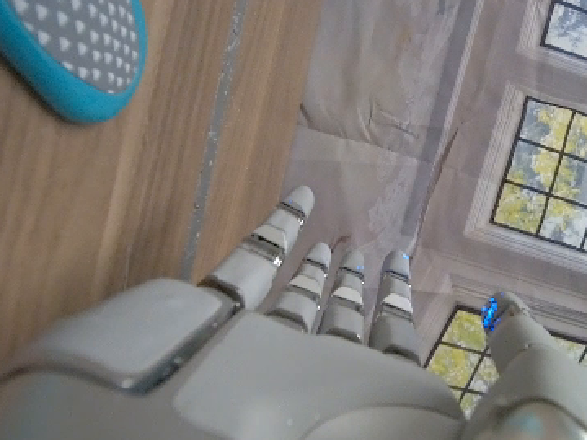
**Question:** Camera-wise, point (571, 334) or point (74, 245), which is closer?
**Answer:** point (74, 245)

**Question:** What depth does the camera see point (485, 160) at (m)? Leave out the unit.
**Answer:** 0.460

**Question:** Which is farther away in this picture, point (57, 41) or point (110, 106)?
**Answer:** point (110, 106)

